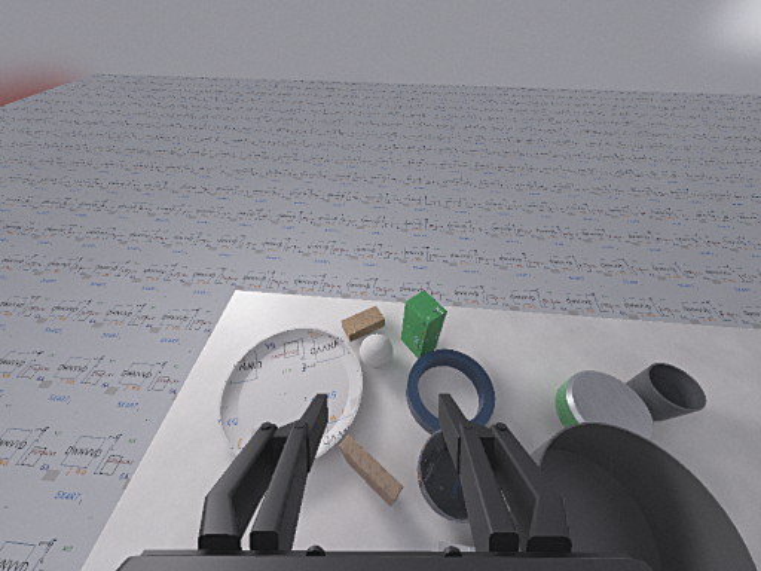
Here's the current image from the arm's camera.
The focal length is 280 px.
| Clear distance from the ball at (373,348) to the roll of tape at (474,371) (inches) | 1.1 inches |
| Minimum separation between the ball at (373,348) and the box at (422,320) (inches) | 0.9 inches |
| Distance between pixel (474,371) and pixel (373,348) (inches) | 4.9 inches |
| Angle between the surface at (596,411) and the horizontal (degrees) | 0 deg |
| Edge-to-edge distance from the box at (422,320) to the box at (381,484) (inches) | 5.2 inches |
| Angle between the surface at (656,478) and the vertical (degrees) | 5 deg |
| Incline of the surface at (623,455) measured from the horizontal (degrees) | 85 deg |
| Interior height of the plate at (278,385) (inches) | 0.5 inches |
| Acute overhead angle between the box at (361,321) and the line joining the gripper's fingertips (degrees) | 29 deg |
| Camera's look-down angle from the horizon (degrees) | 49 deg |
